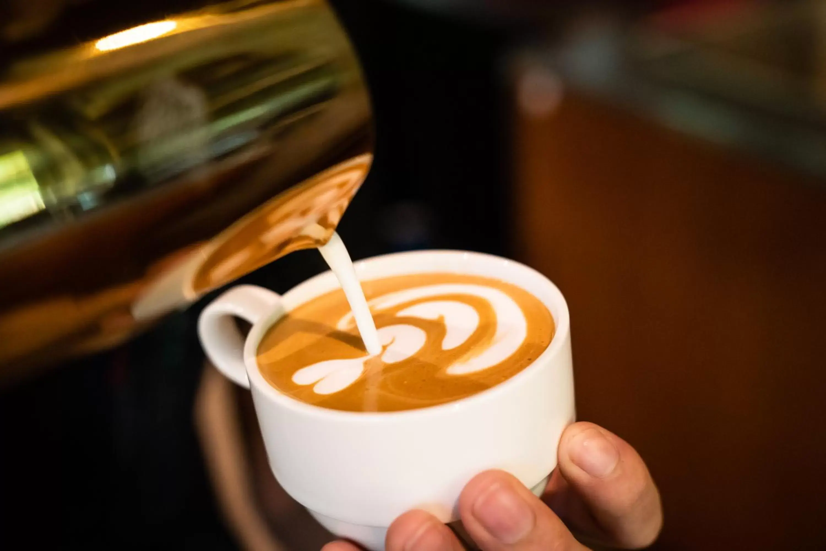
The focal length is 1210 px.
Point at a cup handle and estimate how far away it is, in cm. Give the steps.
Position in the image: (227, 330)
Edge pixels: (217, 368), (249, 285)
Size in pixels = sqrt((249 - 217)^2 + (368 - 285)^2) = 89 px
Real size: about 2.7 cm
Distance from the camera = focal length * real size / size in pixels = 1210 * 2.7 / 89 = 36.7 cm
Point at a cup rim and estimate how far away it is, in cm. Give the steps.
Position in the image: (422, 411)
Edge pixels: (246, 371), (568, 316)
Size in pixels = sqrt((568 - 246)^2 + (371 - 316)^2) = 327 px
Real size: about 8.7 cm
Distance from the camera = focal length * real size / size in pixels = 1210 * 8.7 / 327 = 32.2 cm
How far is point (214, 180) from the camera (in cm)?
28.9
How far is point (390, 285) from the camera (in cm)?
39.2
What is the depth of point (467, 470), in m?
0.308
